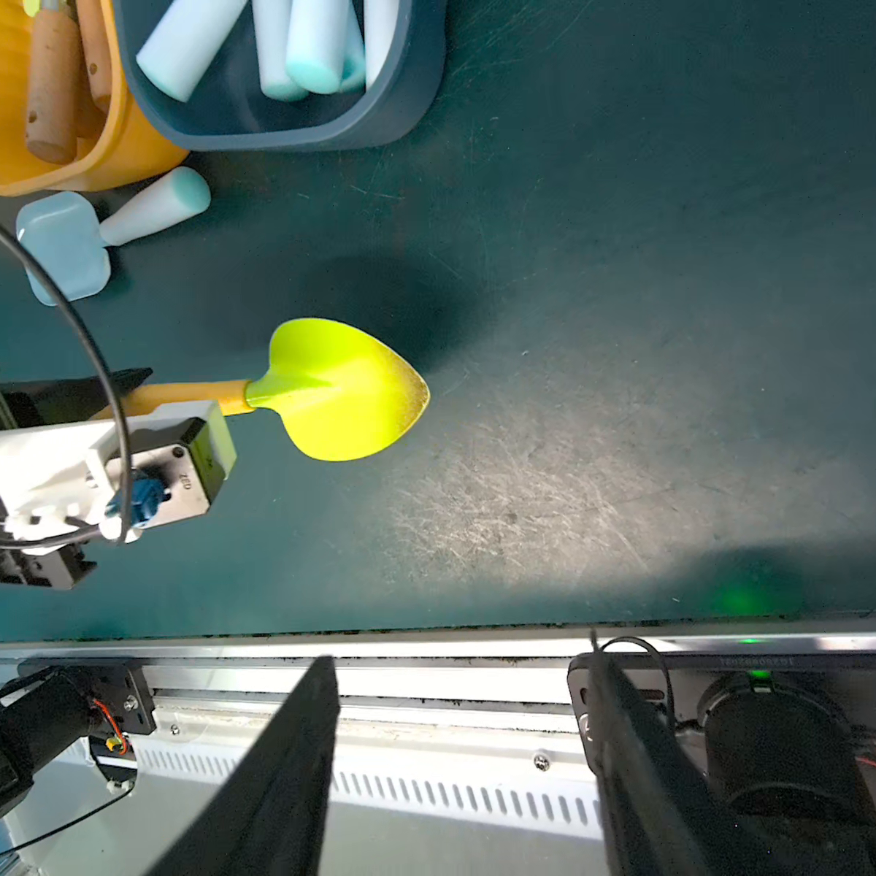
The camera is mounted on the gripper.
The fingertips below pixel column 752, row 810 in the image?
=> no
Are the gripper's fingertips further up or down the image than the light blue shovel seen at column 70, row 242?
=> down
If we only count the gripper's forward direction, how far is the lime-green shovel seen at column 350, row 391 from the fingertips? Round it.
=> 0.15 m
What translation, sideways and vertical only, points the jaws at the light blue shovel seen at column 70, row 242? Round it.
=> 0.29 m to the left / 0.03 m up
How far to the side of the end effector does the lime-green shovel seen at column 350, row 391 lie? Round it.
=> 0.05 m to the left
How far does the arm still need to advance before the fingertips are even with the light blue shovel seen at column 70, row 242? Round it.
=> 0.32 m
